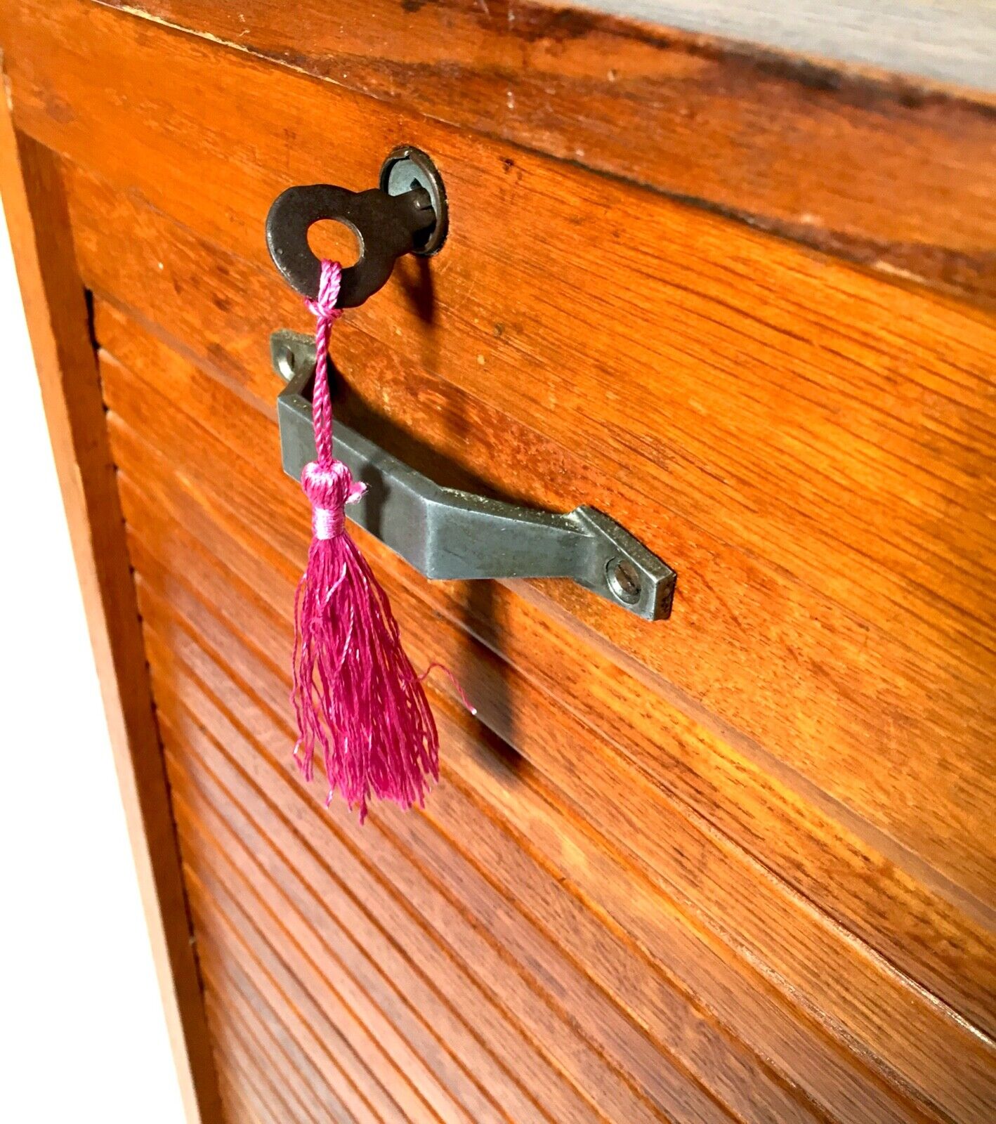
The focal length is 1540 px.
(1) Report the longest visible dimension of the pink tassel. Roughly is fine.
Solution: 115 mm.
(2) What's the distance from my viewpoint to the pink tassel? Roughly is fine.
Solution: 311 mm.
